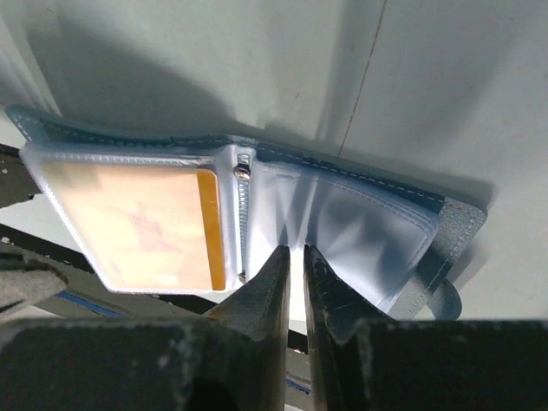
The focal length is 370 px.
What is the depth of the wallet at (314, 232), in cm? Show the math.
Real size ≈ 14.4 cm
Edge pixels: (48, 196), (461, 253)
Size in the image = √((461 − 48)² + (253 − 196)²) = 417 px
Distance from the camera = focal length × real size ÷ size in the image = 370 × 14.4 ÷ 417 = 12.8 cm
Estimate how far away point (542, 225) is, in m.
0.111
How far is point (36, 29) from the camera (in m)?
0.114
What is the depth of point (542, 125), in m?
0.090
